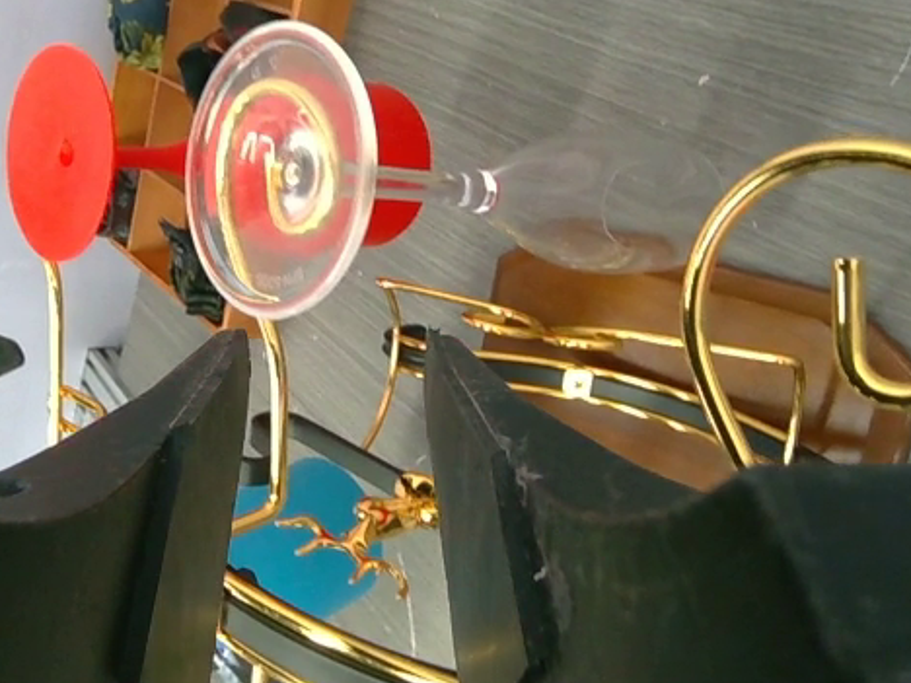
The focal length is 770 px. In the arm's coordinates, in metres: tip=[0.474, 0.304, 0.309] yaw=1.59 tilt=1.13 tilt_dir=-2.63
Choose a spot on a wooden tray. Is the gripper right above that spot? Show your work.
Wooden tray: pixel (760, 312)
Spot straight below the gripper: (777, 313)
Error right in the image ≈ -0.007 m
Error up in the image ≈ 0.000 m
Image right, in the arm's axes = (cos(yaw), sin(yaw)) = (cos(1.59), sin(1.59)) = (-0.019, 1.000)
Image up, in the arm's axes = (-sin(yaw), cos(yaw)) = (-1.000, -0.019)
Move = error right × image right + error up × image up = -0.007 × (-0.019, 1.000) + 0.000 × (-1.000, -0.019) = (0.000, -0.007) m
Target = tip + move = (0.474, 0.304) + (0.000, -0.007) = (0.474, 0.297) m
Length of the move = √(0.000² + (-0.007)²) = 0.007 m
Lined up (within 0.02 m)? 0.007 < 0.02, so yes
